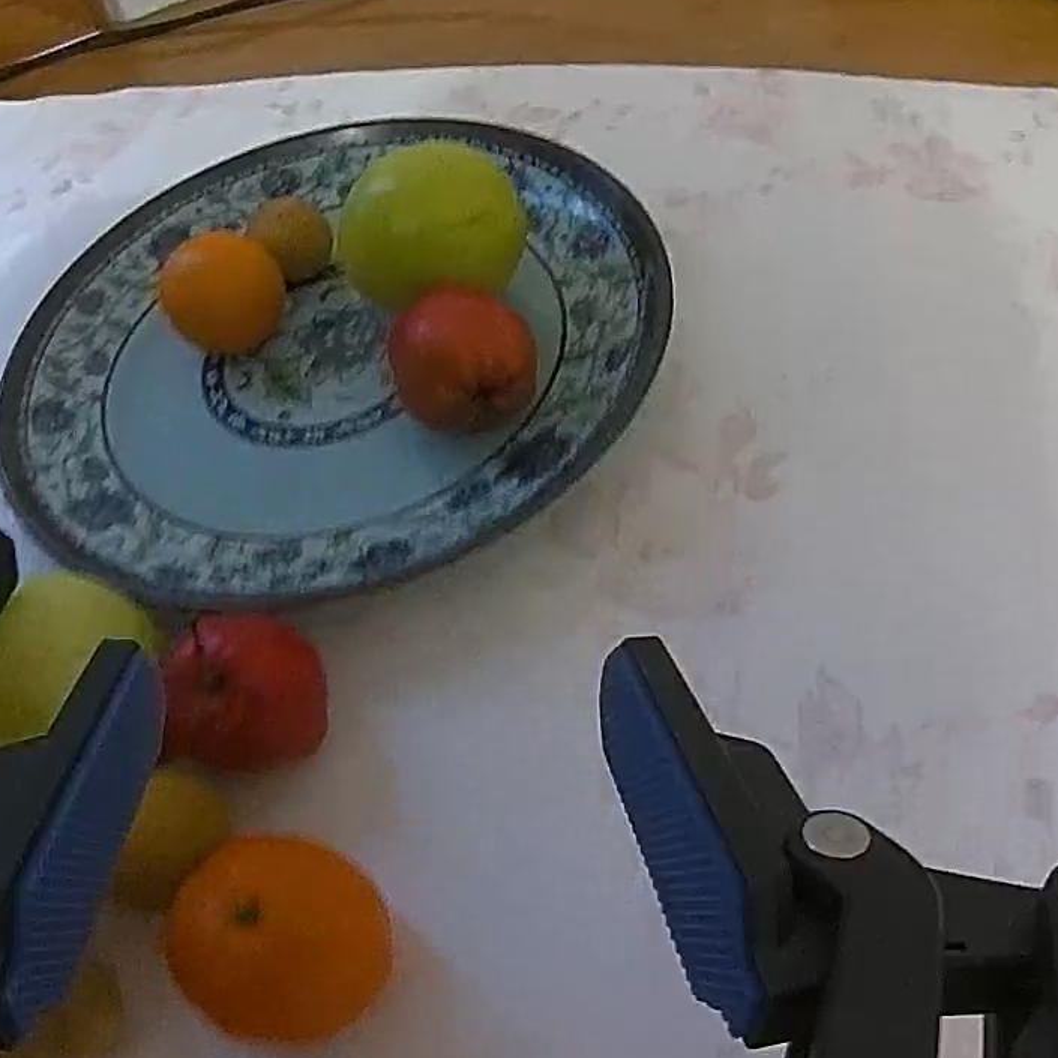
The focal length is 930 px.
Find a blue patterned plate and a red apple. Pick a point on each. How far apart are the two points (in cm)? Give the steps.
Blue patterned plate: pixel (146, 507), depth ≈ 21.1 cm
Red apple: pixel (461, 357), depth ≈ 19.0 cm
Gap across the image ≈ 7.9 cm
Depth gap = 21.1 - 19.0 = 2.1 cm
Straight-line distance = √(gap across the image² + depth gap²) = √(7.9² + 2.1²) = 8.2 cm
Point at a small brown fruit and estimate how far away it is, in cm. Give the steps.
Pixel: (293, 240)
Edge pixels: (265, 202), (325, 271)
Apparent size = √((325 - 265)² + (271 - 202)²) = 91 px
True size ≈ 2.5 cm
Depth = focal length × true size / apparent size = 930 × 2.5 / 91 = 25.5 cm
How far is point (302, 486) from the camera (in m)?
0.208
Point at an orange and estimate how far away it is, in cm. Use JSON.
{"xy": [281, 938], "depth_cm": 11.9}
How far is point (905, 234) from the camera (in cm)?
22.5
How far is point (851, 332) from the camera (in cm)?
20.7
